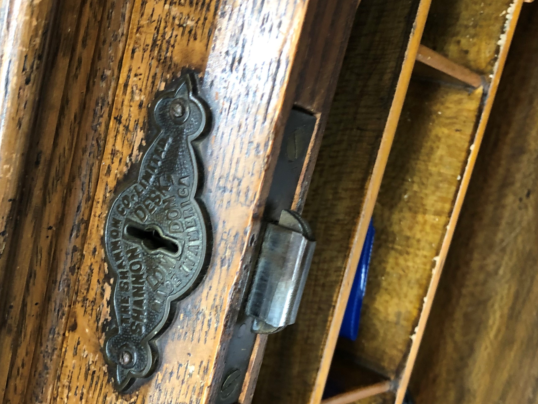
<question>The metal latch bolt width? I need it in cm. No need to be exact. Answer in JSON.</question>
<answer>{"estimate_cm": 1}</answer>
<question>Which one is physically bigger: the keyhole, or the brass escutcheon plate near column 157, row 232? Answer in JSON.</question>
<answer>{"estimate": "brass escutcheon plate"}</answer>
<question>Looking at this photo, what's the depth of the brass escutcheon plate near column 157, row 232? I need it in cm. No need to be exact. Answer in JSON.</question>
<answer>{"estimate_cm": 16}</answer>
